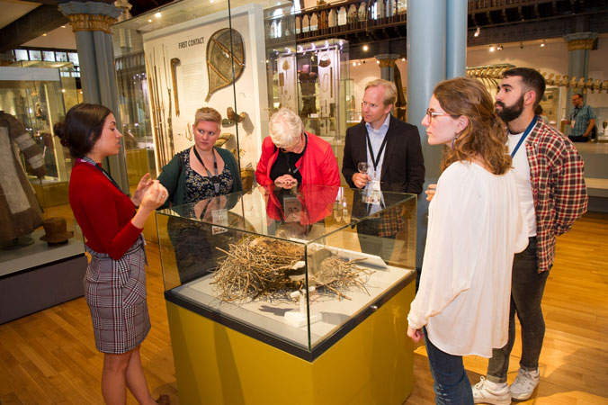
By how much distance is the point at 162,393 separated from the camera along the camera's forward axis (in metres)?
2.71

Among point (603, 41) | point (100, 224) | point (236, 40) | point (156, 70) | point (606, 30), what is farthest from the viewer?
point (603, 41)

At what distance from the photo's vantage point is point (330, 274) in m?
1.74

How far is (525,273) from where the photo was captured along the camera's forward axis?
7.29 feet

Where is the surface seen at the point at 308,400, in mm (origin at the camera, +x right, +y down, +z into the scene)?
(19, 769, 1604)

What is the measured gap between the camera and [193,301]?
2057 mm

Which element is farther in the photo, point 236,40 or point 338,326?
point 236,40

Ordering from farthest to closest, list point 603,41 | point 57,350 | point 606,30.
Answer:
1. point 603,41
2. point 606,30
3. point 57,350

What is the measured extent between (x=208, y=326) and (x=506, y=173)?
146cm

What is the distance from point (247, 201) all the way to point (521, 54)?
12.5m

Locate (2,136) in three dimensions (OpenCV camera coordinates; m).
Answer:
(-2.79, -0.61, 3.81)

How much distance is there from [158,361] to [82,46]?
6.86m

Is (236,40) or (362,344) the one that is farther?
(236,40)

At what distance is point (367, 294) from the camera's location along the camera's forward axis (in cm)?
194

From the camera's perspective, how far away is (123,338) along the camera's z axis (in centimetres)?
203

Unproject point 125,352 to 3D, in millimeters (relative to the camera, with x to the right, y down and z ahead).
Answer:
(-889, 746, 2053)

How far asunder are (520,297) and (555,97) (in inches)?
416

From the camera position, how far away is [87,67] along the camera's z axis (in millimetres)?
7691

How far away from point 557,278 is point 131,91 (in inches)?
224

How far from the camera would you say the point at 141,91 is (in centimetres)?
554

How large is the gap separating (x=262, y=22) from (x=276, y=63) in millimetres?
431

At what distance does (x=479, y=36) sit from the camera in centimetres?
1058

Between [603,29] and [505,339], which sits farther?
[603,29]
